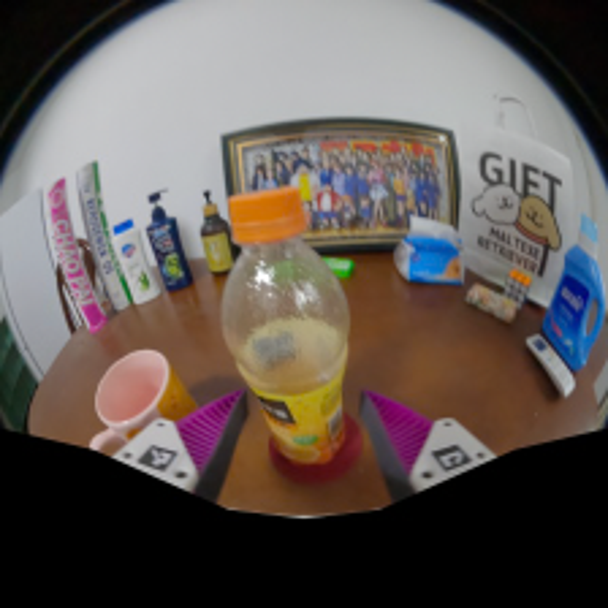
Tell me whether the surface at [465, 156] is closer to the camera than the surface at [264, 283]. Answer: no
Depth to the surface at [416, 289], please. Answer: 41.9 cm
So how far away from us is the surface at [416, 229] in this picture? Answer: 40.4 cm
